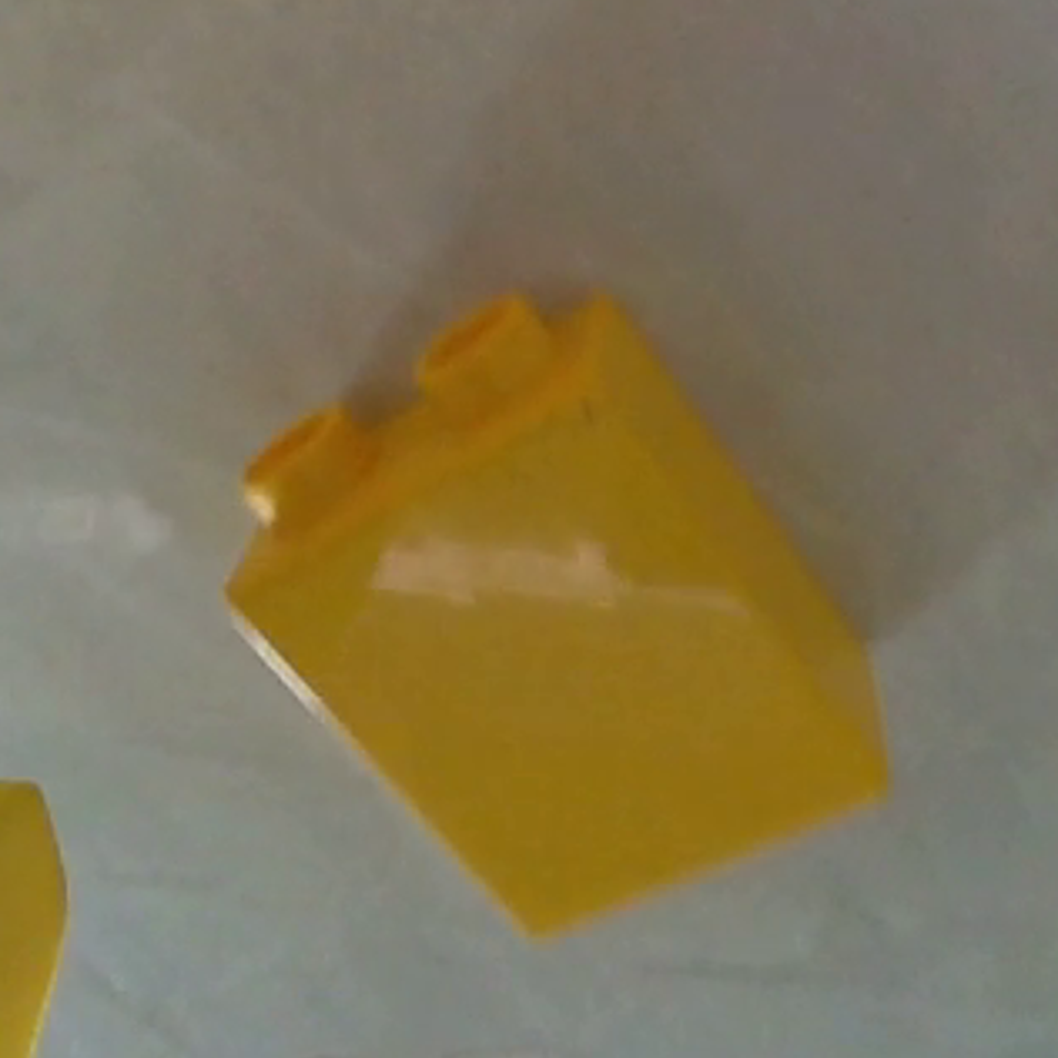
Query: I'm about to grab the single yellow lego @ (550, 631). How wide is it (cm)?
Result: To grasp the single yellow lego @ (550, 631), the gripper must open about 3.4 centimeters.
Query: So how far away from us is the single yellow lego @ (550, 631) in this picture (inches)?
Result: The single yellow lego @ (550, 631) sits 3.5 inches from the camera.
